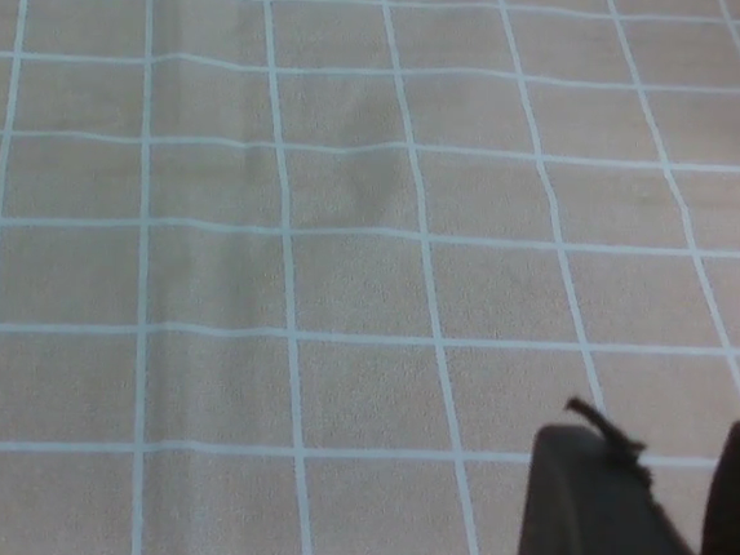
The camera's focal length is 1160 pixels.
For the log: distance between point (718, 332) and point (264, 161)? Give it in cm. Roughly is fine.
About 16cm
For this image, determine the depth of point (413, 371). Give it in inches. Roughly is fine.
About 14in
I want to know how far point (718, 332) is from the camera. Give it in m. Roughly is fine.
About 0.40m
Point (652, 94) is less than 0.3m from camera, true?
No
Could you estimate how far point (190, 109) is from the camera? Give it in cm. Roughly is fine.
About 41cm
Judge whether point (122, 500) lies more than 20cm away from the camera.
Yes
